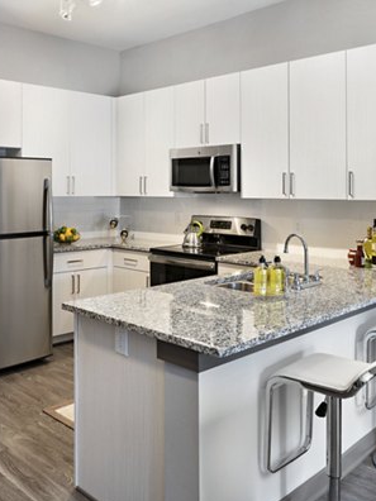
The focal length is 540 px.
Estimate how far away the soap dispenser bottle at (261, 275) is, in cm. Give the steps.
Edges: (261, 255), (260, 295)
Real size ≈ 20.0 cm
Size in pixels = √((261 - 260)² + (295 - 255)²) = 40 px
Depth = focal length · real size / size in pixels = 540 · 20.0 / 40 = 270.0 cm
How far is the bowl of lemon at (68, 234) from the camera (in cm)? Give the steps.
Edges: (53, 235), (80, 235)
Real size ≈ 24.9 cm
Size in pixels = 80 - 53 = 27 px
Depth = focal length · real size / size in pixels = 540 · 24.9 / 27 = 498.0 cm
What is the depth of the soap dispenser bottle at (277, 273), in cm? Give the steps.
Edges: (277, 255), (275, 296)
Real size ≈ 20.0 cm
Size in pixels = √((277 - 275)² + (296 - 255)²) = 41 px
Depth = focal length · real size / size in pixels = 540 · 20.0 / 41 = 263.4 cm
